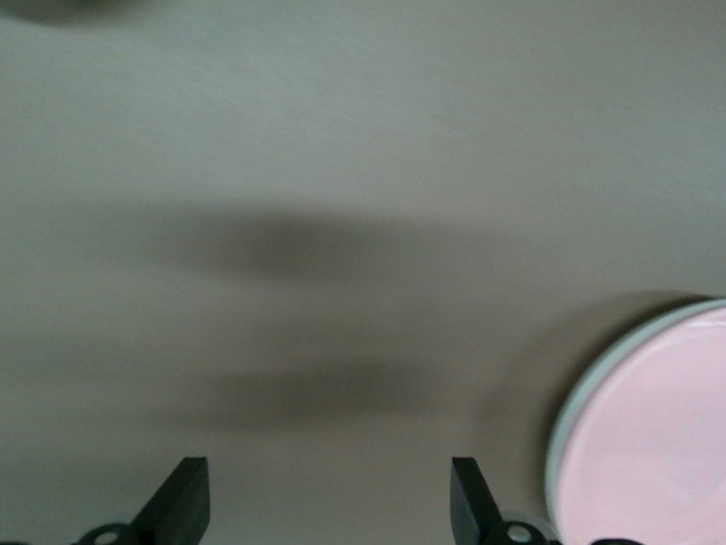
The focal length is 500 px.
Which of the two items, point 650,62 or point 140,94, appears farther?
point 650,62

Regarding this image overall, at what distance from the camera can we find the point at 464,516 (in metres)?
0.125

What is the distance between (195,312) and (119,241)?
0.163 feet

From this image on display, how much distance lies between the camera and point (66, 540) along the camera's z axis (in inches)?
10.63

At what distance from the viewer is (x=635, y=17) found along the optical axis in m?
0.253

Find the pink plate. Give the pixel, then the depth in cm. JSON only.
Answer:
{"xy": [677, 443], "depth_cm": 30.7}

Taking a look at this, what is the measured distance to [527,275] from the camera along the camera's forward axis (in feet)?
0.904

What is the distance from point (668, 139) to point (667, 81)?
30mm

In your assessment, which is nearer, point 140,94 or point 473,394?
point 140,94

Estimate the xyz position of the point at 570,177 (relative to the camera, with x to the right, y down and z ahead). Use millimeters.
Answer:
(111, -51, 267)

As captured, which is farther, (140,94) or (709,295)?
(709,295)

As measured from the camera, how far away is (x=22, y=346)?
0.244 meters

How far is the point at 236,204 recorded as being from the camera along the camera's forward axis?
0.802 feet

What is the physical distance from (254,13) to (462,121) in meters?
0.110

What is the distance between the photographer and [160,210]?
24.0cm

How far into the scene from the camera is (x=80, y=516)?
268 mm

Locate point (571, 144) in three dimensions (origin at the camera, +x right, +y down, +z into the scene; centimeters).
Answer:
(10.9, -6.7, 26.3)

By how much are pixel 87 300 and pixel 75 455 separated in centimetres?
8.8
